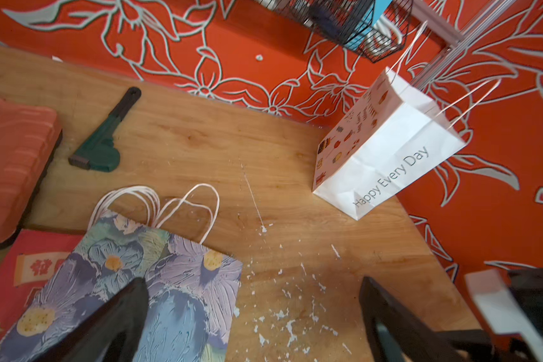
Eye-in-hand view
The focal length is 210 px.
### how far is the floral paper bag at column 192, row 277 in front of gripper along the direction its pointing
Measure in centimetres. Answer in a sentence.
Only counting the approach direction, the floral paper bag at column 192, row 277 is forward of the fingertip plane by 12.8 centimeters.

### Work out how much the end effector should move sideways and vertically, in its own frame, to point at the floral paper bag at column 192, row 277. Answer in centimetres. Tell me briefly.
It's 7.9 centimeters left and 16.4 centimeters down.

